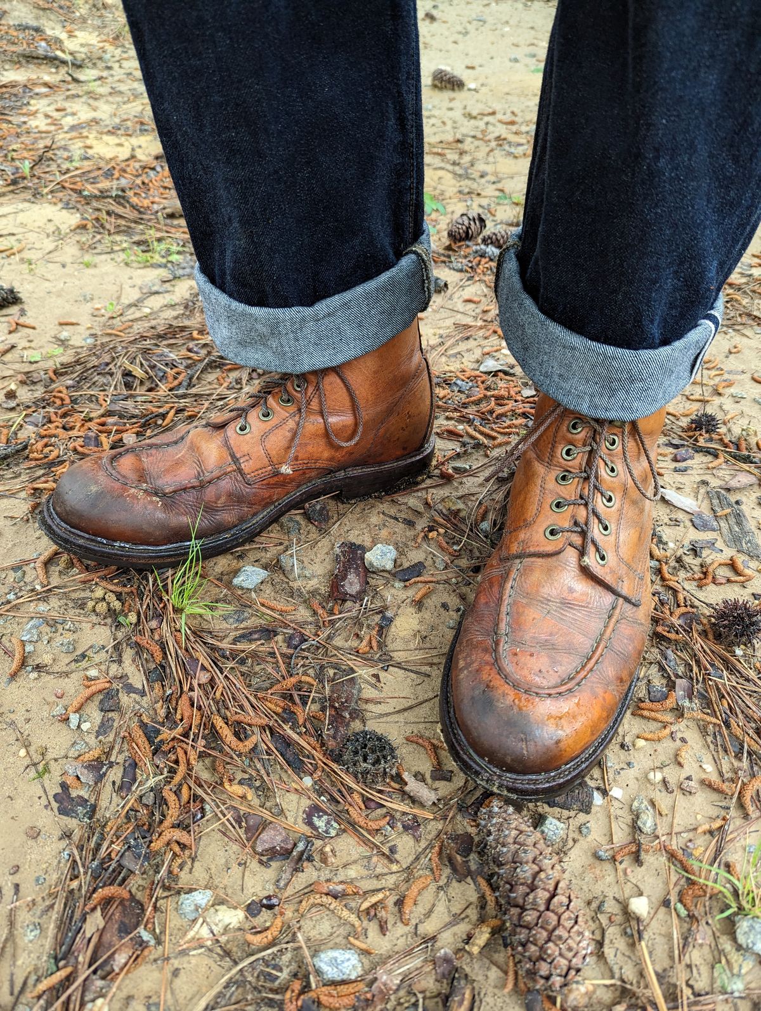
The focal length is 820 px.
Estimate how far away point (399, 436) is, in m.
0.620
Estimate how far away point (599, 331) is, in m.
0.457
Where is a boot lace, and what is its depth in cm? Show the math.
Location: (590, 475)
Edge pixels: (584, 417), (621, 595)
Span in pixels = √((621 − 584)² + (595 − 417)²) = 182 px
Actual span ≈ 11.2 cm
Distance = focal length × actual span / span in pixels = 820 × 11.2 / 182 = 50.5 cm
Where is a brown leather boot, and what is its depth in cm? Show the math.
Location: (556, 607)
Edge pixels: (510, 795), (604, 422)
Span in pixels = √((604 − 510)² + (795 − 422)²) = 385 px
Actual span ≈ 23.2 cm
Distance = focal length × actual span / span in pixels = 820 × 23.2 / 385 = 49.4 cm
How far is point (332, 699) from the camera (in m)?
0.520
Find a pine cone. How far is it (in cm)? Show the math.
Location: (533, 899)
Edge pixels: (492, 798), (565, 985)
Span in pixels = √((565 − 492)² + (985 − 798)²) = 201 px
Actual span ≈ 10.3 cm
Distance = focal length × actual span / span in pixels = 820 × 10.3 / 201 = 42.0 cm
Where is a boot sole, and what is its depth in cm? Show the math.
Location: (248, 529)
Edge pixels: (59, 547), (427, 471)
Span in pixels = √((427 − 59)² + (547 − 471)²) = 376 px
Actual span ≈ 27.2 cm
Distance = focal length × actual span / span in pixels = 820 × 27.2 / 376 = 59.3 cm
